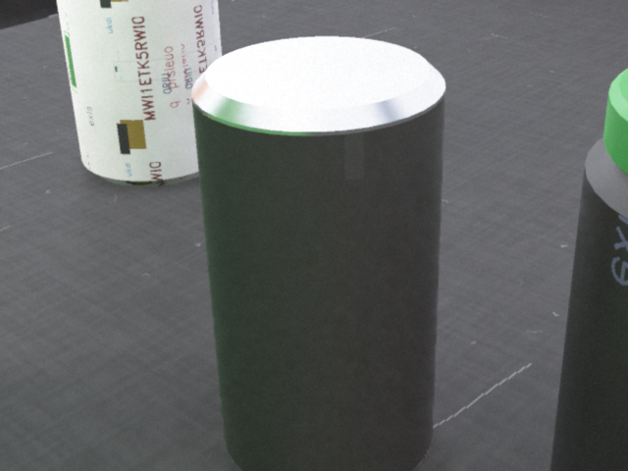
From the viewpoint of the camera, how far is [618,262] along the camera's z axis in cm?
20.8

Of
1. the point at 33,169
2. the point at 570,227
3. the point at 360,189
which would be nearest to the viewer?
the point at 360,189

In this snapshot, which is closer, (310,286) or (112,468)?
(310,286)

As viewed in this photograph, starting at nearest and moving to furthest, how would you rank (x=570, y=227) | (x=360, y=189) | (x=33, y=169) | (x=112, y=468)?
(x=360, y=189)
(x=112, y=468)
(x=570, y=227)
(x=33, y=169)

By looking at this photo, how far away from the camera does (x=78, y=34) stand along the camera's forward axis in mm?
443

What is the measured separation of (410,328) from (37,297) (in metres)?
0.188

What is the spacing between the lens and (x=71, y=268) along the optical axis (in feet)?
1.335

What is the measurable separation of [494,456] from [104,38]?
26.0cm

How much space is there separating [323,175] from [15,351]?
7.05 inches

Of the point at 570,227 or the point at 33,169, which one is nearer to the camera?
the point at 570,227

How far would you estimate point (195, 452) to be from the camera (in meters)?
0.301

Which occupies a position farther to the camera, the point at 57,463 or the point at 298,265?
the point at 57,463

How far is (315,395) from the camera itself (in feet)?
0.845

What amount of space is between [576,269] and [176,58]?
0.265m

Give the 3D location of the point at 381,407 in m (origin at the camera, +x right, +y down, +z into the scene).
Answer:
(0.019, 0.047, 0.264)

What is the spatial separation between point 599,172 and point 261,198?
0.260 ft

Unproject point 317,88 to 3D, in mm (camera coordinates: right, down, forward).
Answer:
(1, -36, 235)

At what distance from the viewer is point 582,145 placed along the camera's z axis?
506 mm

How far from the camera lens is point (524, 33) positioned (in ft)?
2.251

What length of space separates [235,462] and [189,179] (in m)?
0.219

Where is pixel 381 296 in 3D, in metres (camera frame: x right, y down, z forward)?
(0.017, 0.016, 0.247)

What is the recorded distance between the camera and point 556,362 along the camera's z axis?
338 millimetres

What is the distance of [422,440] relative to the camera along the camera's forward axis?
0.284m
